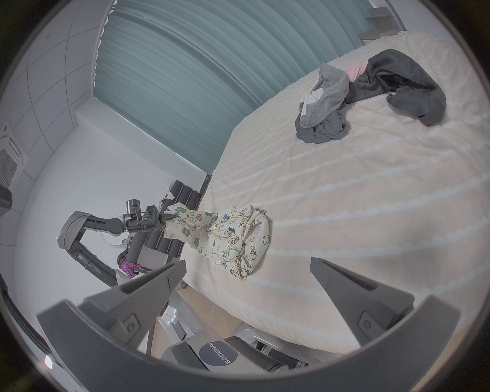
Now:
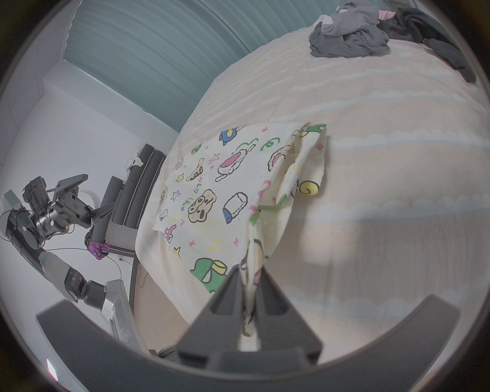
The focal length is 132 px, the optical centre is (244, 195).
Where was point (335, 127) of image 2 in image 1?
[291, 212]
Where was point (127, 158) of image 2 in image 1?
[160, 192]
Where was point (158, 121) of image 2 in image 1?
[185, 160]
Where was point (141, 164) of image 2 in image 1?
[172, 198]
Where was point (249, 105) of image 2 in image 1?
[257, 182]
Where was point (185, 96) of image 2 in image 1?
[209, 140]
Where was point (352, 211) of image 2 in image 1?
[288, 252]
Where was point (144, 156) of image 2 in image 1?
[175, 191]
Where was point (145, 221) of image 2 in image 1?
[188, 250]
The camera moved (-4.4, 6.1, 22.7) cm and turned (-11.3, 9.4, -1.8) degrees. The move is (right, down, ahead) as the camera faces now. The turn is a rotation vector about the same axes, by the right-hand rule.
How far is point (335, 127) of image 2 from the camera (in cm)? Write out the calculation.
In image 1: (291, 212)
Lens distortion: too large to triangulate
Depth by eye ≈ 12.9 cm
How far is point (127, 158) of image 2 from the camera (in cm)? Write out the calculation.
In image 1: (160, 192)
Lens distortion: too large to triangulate
Depth by eye ≈ 146.9 cm
